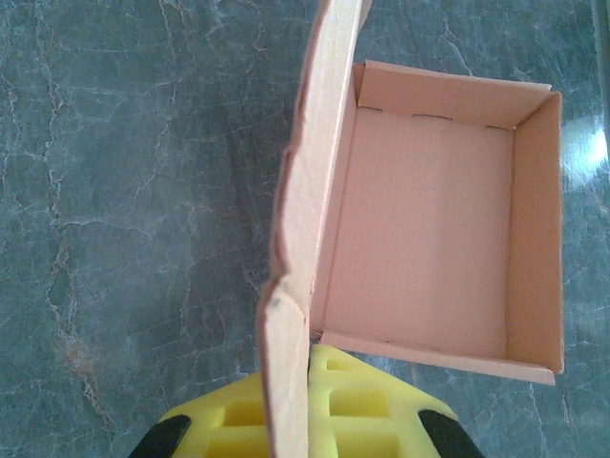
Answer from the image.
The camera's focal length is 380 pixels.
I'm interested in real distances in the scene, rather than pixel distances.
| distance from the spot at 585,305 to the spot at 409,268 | 0.159 m |
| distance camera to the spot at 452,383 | 0.222 m |
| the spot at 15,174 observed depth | 0.173 m |
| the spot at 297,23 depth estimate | 0.243 m |
